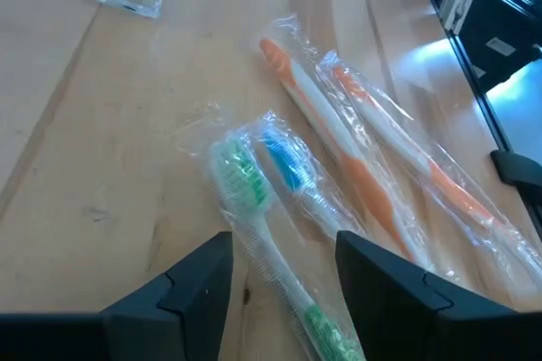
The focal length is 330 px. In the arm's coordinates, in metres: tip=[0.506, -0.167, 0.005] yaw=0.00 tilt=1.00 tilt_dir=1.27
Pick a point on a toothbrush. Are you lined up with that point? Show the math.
Toothbrush: pixel (243, 189)
Spot straight below the gripper: (272, 252)
Error right in the image ≈ -0.014 m
Error up in the image ≈ 0.020 m
Image right, in the arm's axes = (cos(yaw), sin(yaw)) = (cos(0.00), sin(0.00)) = (1.000, 0.000)
Image up, in the arm's axes = (-sin(yaw), cos(yaw)) = (0.000, 1.000)
Move = error right × image right + error up × image up = -0.014 × (1.000, 0.000) + 0.020 × (0.000, 1.000) = (-0.014, 0.020) m
Goal = tip + move = (0.506, -0.167) + (-0.014, 0.020) = (0.492, -0.147) m
Length of the move = √((-0.014)² + 0.020²) = 0.024 m
Lined up (within 0.02 m)? 0.024 ≥ 0.02, so no
